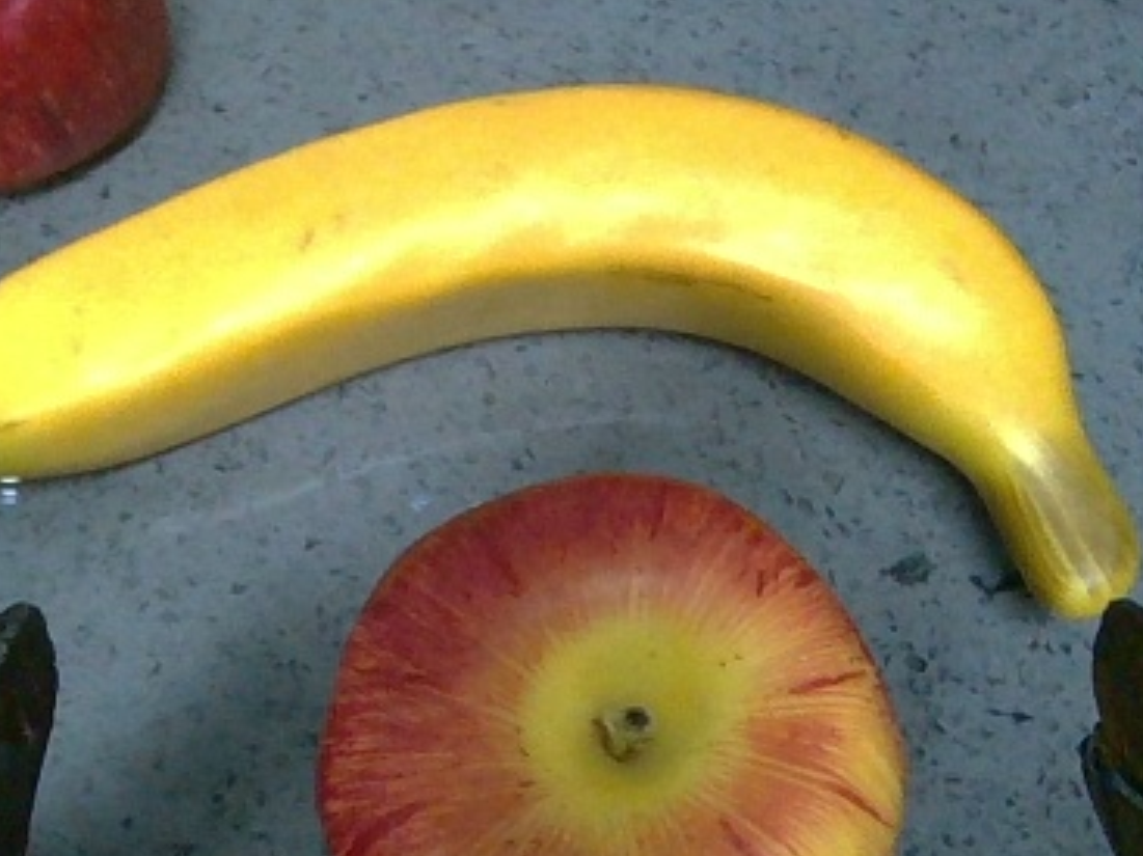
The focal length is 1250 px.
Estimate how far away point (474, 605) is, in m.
0.133
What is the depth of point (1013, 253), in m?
0.188
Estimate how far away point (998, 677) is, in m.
0.187
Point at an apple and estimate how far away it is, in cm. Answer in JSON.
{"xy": [615, 773], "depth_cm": 12.6}
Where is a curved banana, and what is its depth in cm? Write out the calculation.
Location: (664, 206)
Opposite edges: (56, 250), (1070, 375)
Span in the image = √((1070 - 56)² + (375 - 250)²) = 1022 px
Actual span ≈ 15.6 cm
Depth = focal length × actual span / span in the image = 1250 × 15.6 / 1022 = 19.1 cm
